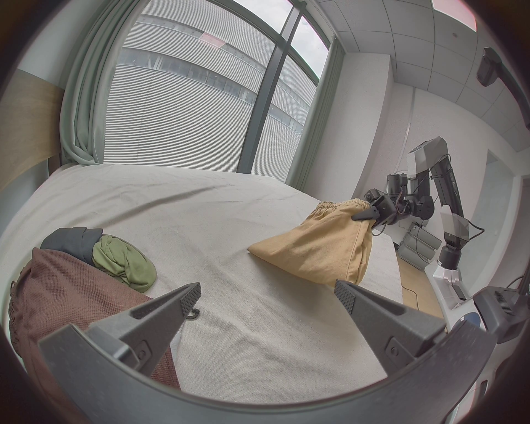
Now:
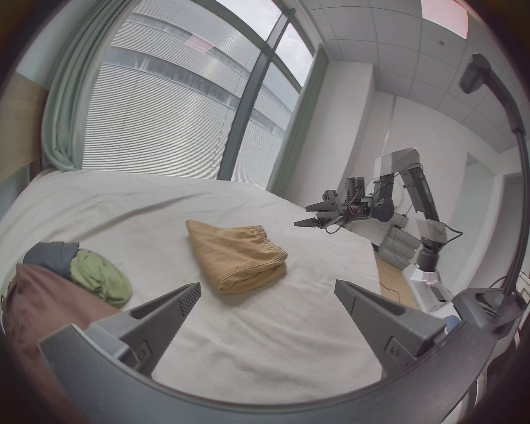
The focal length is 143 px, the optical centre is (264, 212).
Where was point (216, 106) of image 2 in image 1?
[232, 101]
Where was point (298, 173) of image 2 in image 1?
[317, 167]
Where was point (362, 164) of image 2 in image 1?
[382, 157]
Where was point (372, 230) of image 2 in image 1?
[394, 227]
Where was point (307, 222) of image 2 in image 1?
moved
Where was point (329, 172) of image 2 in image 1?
[349, 167]
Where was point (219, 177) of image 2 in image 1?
[238, 171]
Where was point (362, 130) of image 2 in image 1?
[381, 123]
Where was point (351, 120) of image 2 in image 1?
[370, 113]
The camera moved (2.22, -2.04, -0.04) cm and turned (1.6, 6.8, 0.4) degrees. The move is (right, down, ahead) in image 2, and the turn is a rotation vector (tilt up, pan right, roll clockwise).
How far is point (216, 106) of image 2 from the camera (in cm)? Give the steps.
Match in image 1: (232, 101)
Lens distortion: too large to triangulate
Depth ≈ 111.3 cm
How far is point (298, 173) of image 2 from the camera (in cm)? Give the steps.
Match in image 1: (317, 167)
Lens distortion: small
Corrected for the turn = (317, 167) rotated by (-1.6, -6.8, -0.4) degrees = (298, 173)
Parallax in x = 298 − 298 = 0 px, too small to triangulate
Depth ≈ 219.5 cm
